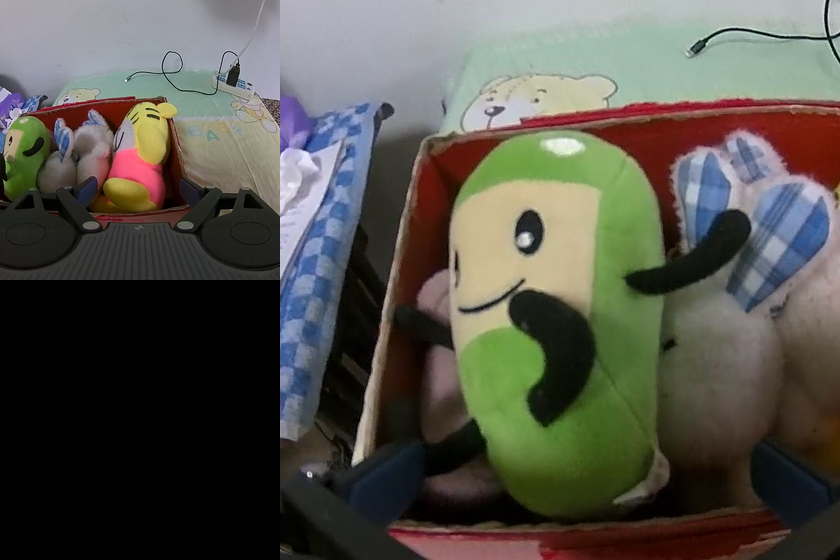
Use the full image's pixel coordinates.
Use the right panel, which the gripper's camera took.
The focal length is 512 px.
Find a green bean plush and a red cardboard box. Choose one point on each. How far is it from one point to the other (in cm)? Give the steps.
Green bean plush: pixel (556, 309), depth ≈ 12.3 cm
Red cardboard box: pixel (645, 539), depth ≈ 14.0 cm
Gap in the image plane ≈ 7.1 cm
Depth gap = 14.0 - 12.3 = 1.7 cm
Total distance = √(gap in the image plane² + depth gap²) = √(7.1² + 1.7²) = 7.3 cm
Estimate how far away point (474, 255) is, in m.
0.156
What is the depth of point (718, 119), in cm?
24.1
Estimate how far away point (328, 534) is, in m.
0.065
